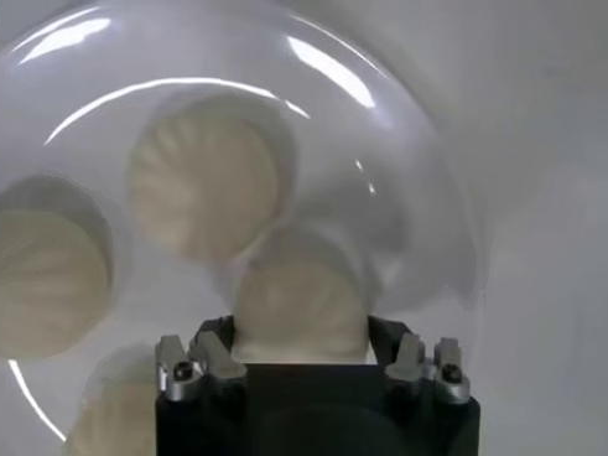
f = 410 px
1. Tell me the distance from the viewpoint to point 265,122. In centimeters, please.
22.8
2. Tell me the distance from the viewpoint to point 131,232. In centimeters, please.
22.9
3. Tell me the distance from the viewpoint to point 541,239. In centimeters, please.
25.3
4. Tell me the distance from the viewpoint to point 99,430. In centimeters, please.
20.7
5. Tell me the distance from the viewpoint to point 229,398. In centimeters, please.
14.5
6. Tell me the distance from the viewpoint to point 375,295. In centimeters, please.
23.9
